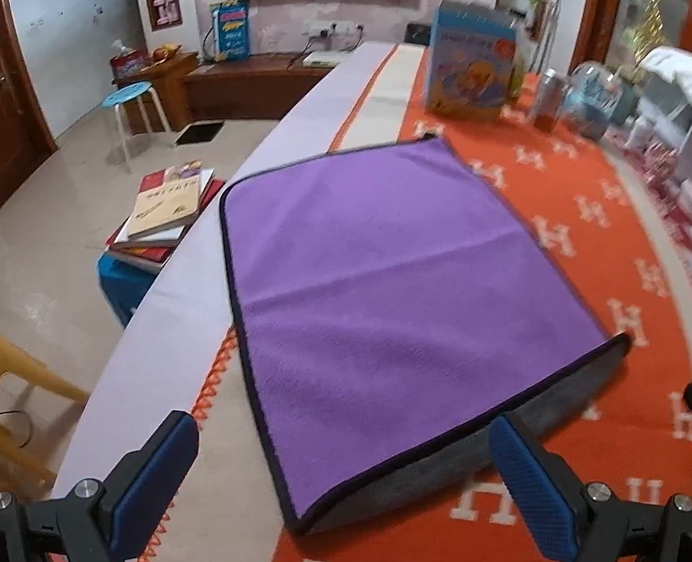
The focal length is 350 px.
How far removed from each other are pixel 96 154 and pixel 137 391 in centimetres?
264.5

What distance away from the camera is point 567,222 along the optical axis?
0.348 metres

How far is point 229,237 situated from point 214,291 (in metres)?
0.059

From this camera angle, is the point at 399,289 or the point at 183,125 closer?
the point at 399,289

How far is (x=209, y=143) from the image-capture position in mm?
1914

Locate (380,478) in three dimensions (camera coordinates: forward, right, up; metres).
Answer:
(0.159, 0.018, -0.099)

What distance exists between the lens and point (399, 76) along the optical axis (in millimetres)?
619

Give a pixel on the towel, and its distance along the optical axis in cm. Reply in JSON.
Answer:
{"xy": [394, 295], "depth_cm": 26.6}

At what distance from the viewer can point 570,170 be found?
431 mm

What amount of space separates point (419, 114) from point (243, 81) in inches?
72.55

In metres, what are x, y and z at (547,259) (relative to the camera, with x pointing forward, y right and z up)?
(0.302, 0.195, 0.025)

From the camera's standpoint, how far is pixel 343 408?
20.9 cm

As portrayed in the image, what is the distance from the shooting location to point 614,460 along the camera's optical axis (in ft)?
0.596

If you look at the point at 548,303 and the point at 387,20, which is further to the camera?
the point at 387,20

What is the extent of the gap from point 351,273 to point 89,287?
145.3cm

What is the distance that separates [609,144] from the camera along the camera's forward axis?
0.538m

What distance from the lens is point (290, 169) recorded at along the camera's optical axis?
1.227ft

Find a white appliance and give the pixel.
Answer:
(686, 117)

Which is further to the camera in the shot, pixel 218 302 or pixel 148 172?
pixel 148 172
